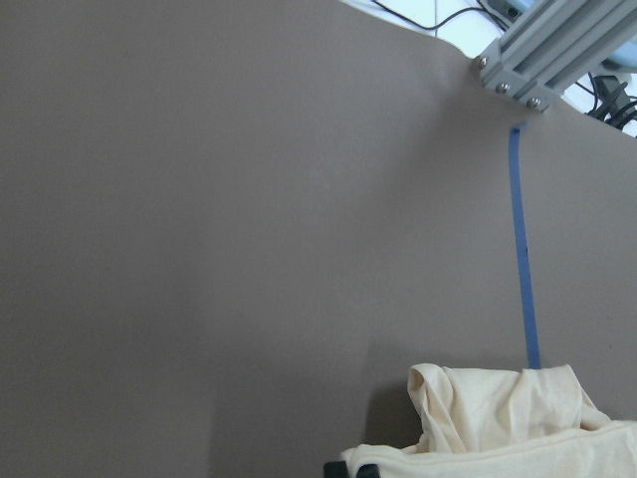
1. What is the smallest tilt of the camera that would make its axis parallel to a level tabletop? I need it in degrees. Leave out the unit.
57
